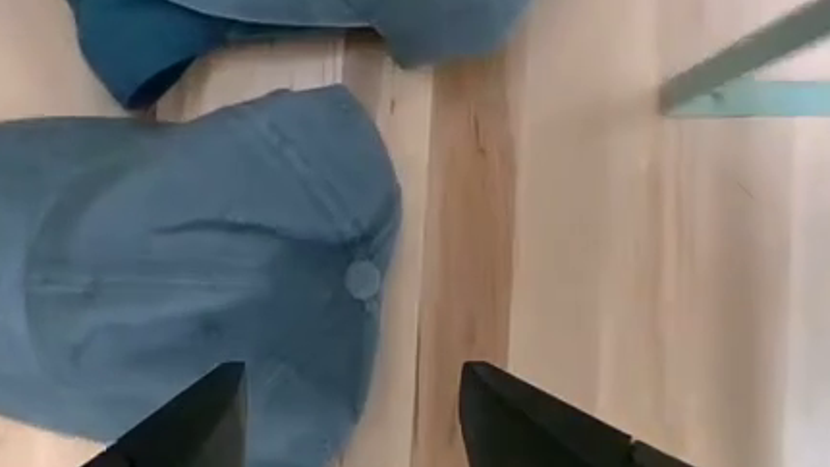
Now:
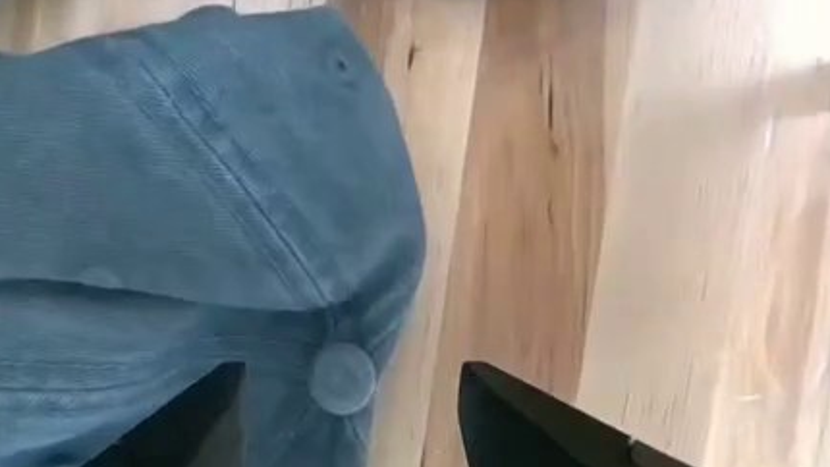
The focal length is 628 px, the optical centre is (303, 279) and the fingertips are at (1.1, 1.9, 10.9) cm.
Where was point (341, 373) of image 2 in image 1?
[361, 276]
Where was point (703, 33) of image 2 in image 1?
[567, 76]
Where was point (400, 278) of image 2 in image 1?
[389, 220]
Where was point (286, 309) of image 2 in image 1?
[329, 241]
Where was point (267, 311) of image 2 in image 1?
[319, 242]
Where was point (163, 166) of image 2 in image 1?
[265, 163]
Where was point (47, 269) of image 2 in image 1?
[211, 214]
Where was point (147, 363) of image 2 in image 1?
[260, 263]
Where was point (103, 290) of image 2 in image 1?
[236, 225]
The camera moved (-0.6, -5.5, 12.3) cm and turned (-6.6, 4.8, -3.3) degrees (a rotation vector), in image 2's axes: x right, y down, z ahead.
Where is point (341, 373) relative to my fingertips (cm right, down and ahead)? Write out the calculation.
In image 1: (361, 276)
Lens distortion: small
With the camera's turn undone = (361, 276) rotated by (6.6, -4.8, 3.3) degrees = (311, 205)
Parallax in y = 205 - 373 = -168 px
Pixels from centre = 205 - 279 = -74 px
Depth = (focal length * move down - pixels from centre * move ahead) / parallax = (628 * (-5.5) - (-74) * 12.3) / (-168) = (-3454 - (-910.2)) / (-168) = -2543.8 / (-168) = 15.1 cm
Right of the camera = (x - centre x) * depth / focal length = (341 - 303) * 15.1 / 628 = 0.9 cm
Down from the camera = (y - centre y) * depth / focal length = (373 - 279) * 15.1 / 628 = 2.3 cm
Offset = (right, down, depth) - fingertips = (0.9, 2.3, 15.1) - (1.1, 1.9, 10.9) = (-0.2, 0.4, 4.2) cm
Between the fingers? no
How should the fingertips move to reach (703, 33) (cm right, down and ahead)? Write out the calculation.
In image 1: (567, 76)
Lens distortion: small
With the camera's turn undone = (567, 76) rotated by (6.6, -4.8, 3.3) degrees = (530, 15)
Parallax in x = 530 - 703 = -173 px
Pixels from centre = 530 - 303 = 227 px
Depth = (focal length * move right - pixels from centre * move ahead) / parallax = (628 * (-0.6) - 227 * 12.3) / (-173) = (-376.8 - 2792.1) / (-173) = -3168.9 / (-173) = 18.3 cm
Right of the camera: about 11.8 cm
Down from the camera: about -7.3 cm
Offset = (right, down, depth) - fingertips = (11.8, -7.3, 18.3) - (1.1, 1.9, 10.9) = (10.7, -9.2, 7.4) cm
Between the fingers? no
